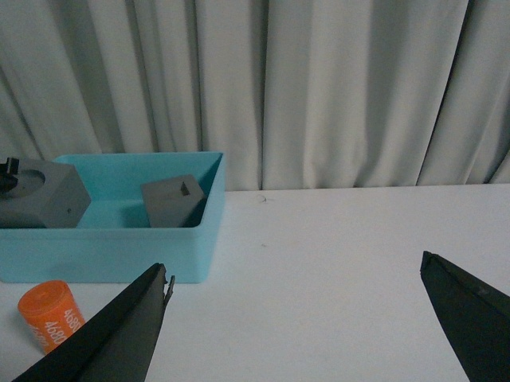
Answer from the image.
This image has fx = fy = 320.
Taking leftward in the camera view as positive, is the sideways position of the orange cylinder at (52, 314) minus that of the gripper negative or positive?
positive
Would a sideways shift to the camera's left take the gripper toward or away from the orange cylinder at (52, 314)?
toward
